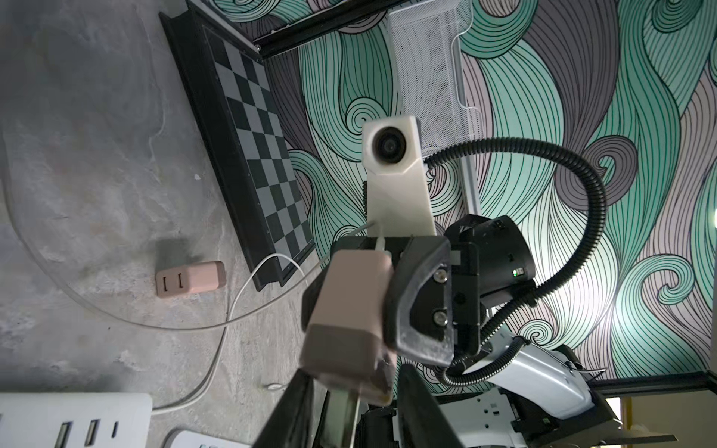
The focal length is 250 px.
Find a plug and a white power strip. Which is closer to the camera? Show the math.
Plug: pixel (200, 277), depth ≈ 23.5 cm
White power strip: pixel (115, 409), depth ≈ 16.3 cm
Comparison: 16.3 < 23.5
Closer to the camera: white power strip
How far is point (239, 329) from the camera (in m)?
0.328
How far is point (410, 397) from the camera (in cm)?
7.4
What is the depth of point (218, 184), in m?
0.341
